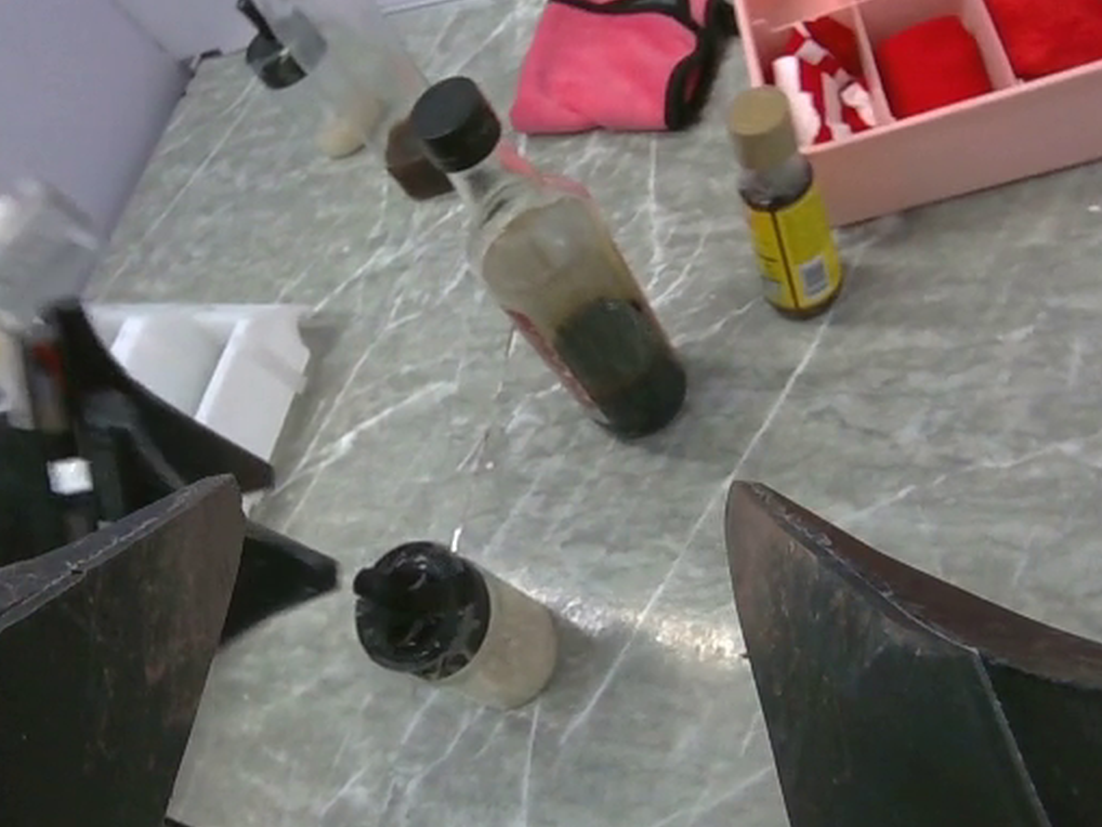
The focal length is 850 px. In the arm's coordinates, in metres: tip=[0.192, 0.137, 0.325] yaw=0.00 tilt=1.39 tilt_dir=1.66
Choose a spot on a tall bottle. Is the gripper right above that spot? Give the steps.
Tall bottle: at (542, 250)
Spot straight below the gripper: (795, 730)
Offset right in the image ~ -0.050 m
Offset up in the image ~ 0.179 m
Image right, in the arm's axes = (cos(yaw), sin(yaw)) = (cos(0.00), sin(0.00)) = (1.000, 0.000)
Image up, in the arm's axes = (-sin(yaw), cos(yaw)) = (0.000, 1.000)
Move = offset right * image right + offset up * image up = -0.050 * (1.000, 0.000) + 0.179 * (0.000, 1.000) = (-0.050, 0.179) m
Target = tip + move = (0.192, 0.137) + (-0.050, 0.179) = (0.142, 0.316) m
Length of the move = sqrt((-0.050)**2 + 0.179**2) = 0.186 m
Lined up (within 0.02 m)? 0.186 >= 0.02, so no
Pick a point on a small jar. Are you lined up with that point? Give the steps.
Small jar: at (440, 620)
Spot straight below the gripper: (795, 730)
Offset right in the image ~ -0.132 m
Offset up in the image ~ 0.042 m
Image right, in the arm's axes = (cos(yaw), sin(yaw)) = (cos(0.00), sin(0.00)) = (1.000, 0.000)
Image up, in the arm's axes = (-sin(yaw), cos(yaw)) = (0.000, 1.000)
Move = offset right * image right + offset up * image up = -0.132 * (1.000, 0.000) + 0.042 * (0.000, 1.000) = (-0.132, 0.042) m
Target = tip + move = (0.192, 0.137) + (-0.132, 0.042) = (0.060, 0.179) m
Length of the move = sqrt((-0.132)**2 + 0.042**2) = 0.139 m
Lined up (within 0.02 m)? 0.139 >= 0.02, so no
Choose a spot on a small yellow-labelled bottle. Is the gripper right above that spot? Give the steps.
Small yellow-labelled bottle: at (791, 234)
Spot straight below the gripper: (795, 730)
Offset right in the image ~ 0.046 m
Offset up in the image ~ 0.226 m
Image right, in the arm's axes = (cos(yaw), sin(yaw)) = (cos(0.00), sin(0.00)) = (1.000, 0.000)
Image up, in the arm's axes = (-sin(yaw), cos(yaw)) = (0.000, 1.000)
Move = offset right * image right + offset up * image up = 0.046 * (1.000, 0.000) + 0.226 * (0.000, 1.000) = (0.046, 0.226) m
Target = tip + move = (0.192, 0.137) + (0.046, 0.226) = (0.238, 0.363) m
Length of the move = sqrt(0.046**2 + 0.226**2) = 0.231 m
Lined up (within 0.02 m)? 0.231 >= 0.02, so no
